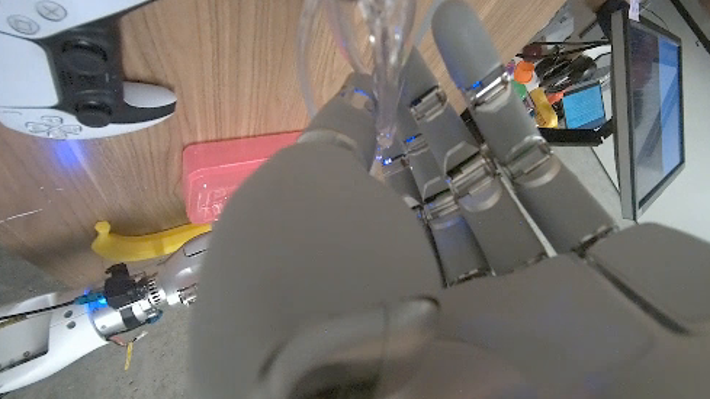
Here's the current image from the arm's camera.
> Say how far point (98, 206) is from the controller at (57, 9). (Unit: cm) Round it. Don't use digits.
Thirty-three centimetres
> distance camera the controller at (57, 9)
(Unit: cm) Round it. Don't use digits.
Nineteen centimetres
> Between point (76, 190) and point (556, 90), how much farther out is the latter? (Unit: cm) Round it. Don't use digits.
Eighty-seven centimetres
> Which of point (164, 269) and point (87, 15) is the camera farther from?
Point (164, 269)
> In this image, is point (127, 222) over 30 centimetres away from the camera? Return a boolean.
True
